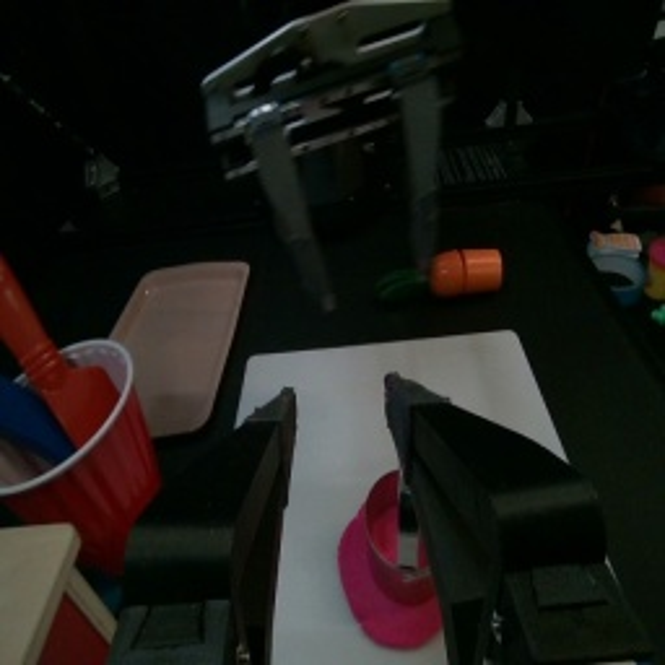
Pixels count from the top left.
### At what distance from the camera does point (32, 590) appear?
It's about 17.6cm away.

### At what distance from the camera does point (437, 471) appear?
It's about 10.0cm away.

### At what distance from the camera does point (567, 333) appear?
It's about 37.1cm away.

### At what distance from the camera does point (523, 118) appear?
It's about 65.2cm away.

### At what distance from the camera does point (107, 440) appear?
It's about 22.8cm away.

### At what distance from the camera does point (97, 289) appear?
It's about 52.0cm away.

